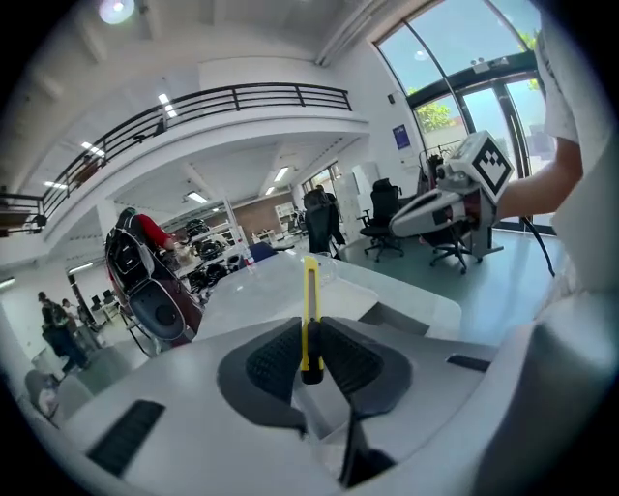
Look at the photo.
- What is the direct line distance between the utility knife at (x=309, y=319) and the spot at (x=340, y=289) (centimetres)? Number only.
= 25.8
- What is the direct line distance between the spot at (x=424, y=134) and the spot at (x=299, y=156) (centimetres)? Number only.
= 325.2
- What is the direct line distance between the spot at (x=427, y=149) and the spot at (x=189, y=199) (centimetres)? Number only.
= 536.5
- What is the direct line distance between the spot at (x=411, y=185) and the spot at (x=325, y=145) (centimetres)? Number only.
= 260.4
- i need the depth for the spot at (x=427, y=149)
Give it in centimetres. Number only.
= 190.3
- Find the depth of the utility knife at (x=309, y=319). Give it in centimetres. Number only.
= 10.9
